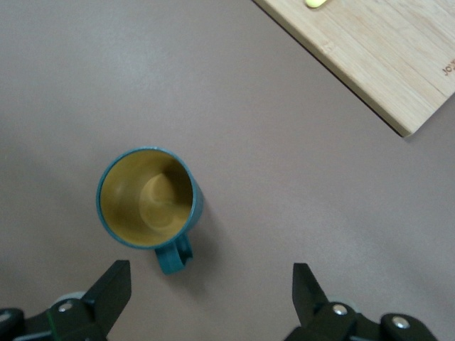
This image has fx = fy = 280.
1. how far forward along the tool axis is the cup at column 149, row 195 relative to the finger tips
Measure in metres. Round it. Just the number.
0.15
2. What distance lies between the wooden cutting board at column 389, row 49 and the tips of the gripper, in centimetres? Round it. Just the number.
34
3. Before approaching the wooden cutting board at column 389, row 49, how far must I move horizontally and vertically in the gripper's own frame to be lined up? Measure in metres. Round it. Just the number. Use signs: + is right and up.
(0.21, 0.20)
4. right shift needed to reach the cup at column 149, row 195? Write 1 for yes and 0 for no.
0
